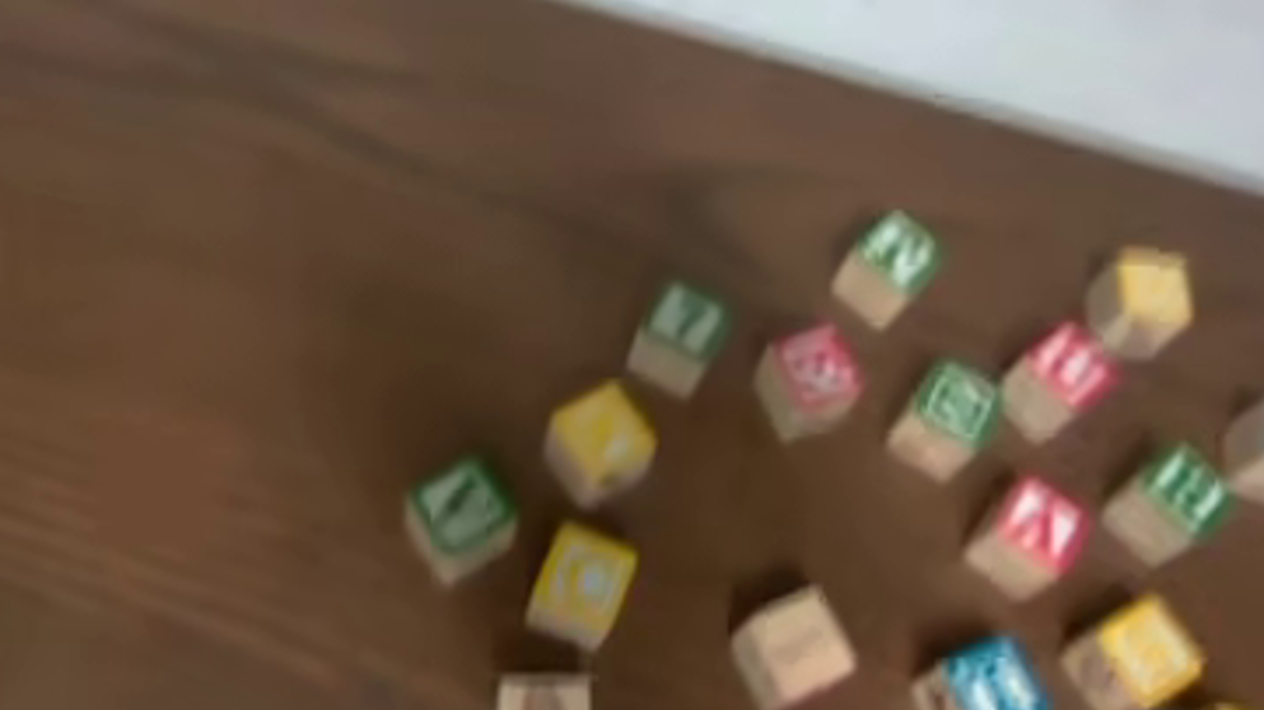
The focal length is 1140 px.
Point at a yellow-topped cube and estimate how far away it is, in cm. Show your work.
Position in the image: (600, 442)
Edges: (571, 404), (628, 489)
Apparent span = sqrt((628 - 571)^2 + (489 - 404)^2) = 102 px
Physical span ≈ 3.9 cm
Depth = focal length * physical span / apparent span = 1140 * 3.9 / 102 = 43.6 cm
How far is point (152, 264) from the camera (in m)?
0.48
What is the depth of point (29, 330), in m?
0.46
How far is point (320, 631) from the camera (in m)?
0.42
